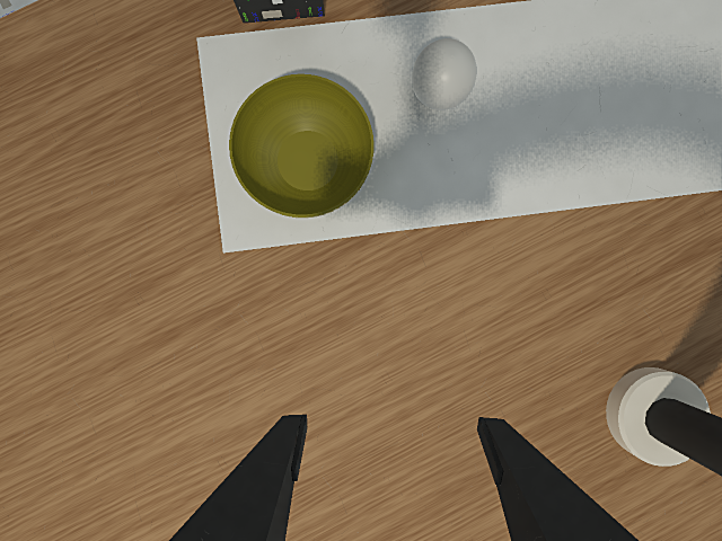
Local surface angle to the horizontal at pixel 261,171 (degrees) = 43°
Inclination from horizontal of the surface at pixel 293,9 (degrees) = 90°
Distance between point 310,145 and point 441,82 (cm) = 13.4 centimeters
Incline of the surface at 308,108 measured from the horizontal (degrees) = 43°
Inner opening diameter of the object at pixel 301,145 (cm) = 12.2 centimeters
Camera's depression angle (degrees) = 88°
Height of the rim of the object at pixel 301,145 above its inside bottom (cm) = 4.3 centimeters
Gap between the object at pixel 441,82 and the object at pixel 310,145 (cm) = 5.5 centimeters
